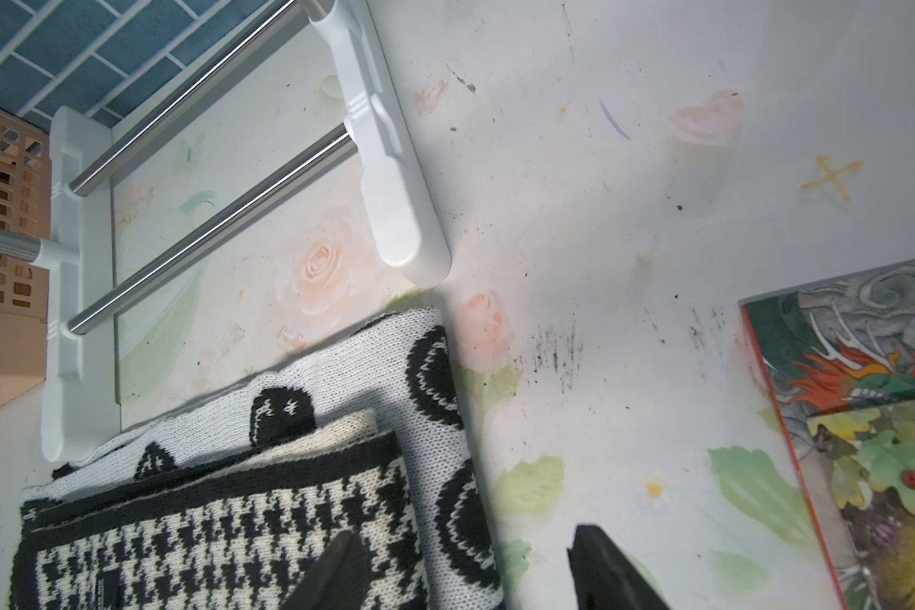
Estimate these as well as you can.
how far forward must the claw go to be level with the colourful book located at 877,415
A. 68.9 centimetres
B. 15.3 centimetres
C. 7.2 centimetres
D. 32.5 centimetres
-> C.
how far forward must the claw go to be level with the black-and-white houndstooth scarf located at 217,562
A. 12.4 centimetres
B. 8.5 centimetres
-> B.
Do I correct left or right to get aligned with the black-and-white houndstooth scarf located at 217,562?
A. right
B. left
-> B.
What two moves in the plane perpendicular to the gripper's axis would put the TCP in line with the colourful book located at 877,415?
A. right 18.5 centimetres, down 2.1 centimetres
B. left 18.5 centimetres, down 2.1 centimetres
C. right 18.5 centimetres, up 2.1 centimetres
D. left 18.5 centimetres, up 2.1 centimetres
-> A.
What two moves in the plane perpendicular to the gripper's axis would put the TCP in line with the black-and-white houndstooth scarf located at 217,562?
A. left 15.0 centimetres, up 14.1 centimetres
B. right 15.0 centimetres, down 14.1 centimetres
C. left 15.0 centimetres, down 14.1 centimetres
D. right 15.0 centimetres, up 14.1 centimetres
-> C.
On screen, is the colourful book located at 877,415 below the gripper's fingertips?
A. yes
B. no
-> B.
